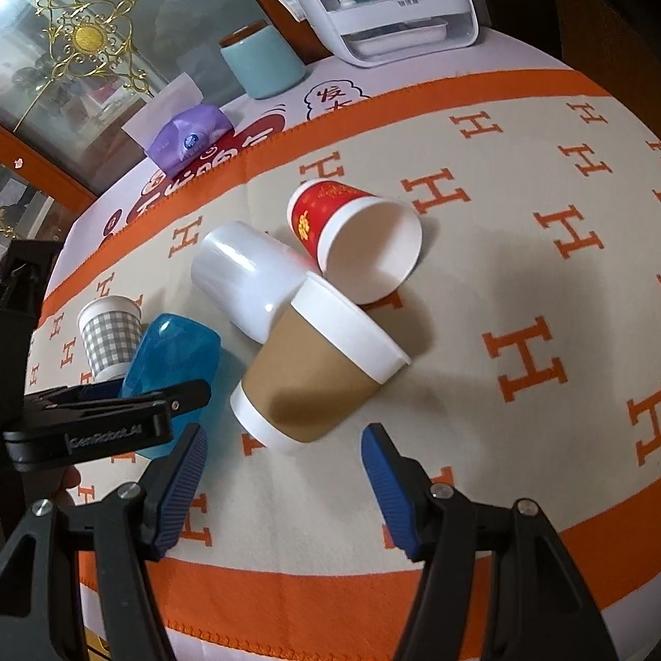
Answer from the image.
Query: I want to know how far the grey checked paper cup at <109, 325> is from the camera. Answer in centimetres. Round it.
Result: It's 26 cm away.
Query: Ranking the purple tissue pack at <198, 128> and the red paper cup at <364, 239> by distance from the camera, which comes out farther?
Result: The purple tissue pack is further.
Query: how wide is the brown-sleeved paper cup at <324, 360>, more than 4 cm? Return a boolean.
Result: True
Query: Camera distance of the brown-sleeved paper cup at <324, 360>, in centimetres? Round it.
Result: I'd say 14 cm.
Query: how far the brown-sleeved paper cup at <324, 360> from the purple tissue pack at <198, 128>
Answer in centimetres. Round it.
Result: ~44 cm
